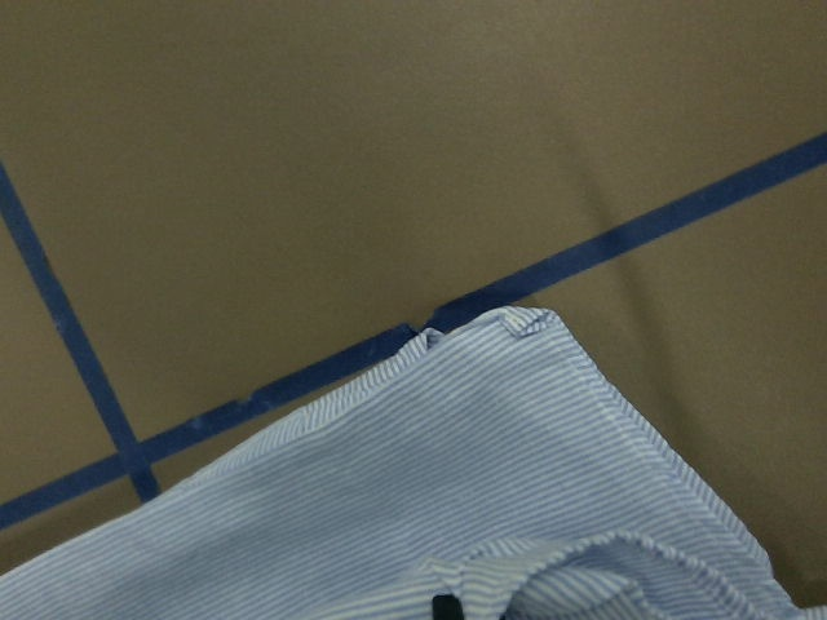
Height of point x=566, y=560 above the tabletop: 4 cm
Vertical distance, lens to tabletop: 22 cm
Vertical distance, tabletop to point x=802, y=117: 0 cm
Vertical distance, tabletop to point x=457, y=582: 6 cm
